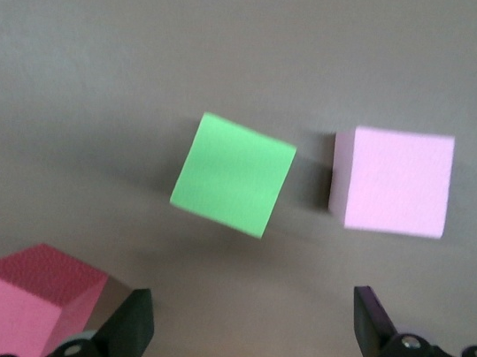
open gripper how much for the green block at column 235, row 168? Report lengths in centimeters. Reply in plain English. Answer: The green block at column 235, row 168 is roughly 5.5 cm across.
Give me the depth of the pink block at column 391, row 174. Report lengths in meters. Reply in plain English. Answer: In this image, the depth of the pink block at column 391, row 174 is roughly 0.193 m.
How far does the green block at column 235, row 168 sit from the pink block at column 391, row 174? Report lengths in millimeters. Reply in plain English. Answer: The distance from the pink block at column 391, row 174 to the green block at column 235, row 168 is 88 mm.
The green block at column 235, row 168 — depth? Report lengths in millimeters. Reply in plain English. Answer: From the viewpoint of this photo, the green block at column 235, row 168 is 193 mm away.
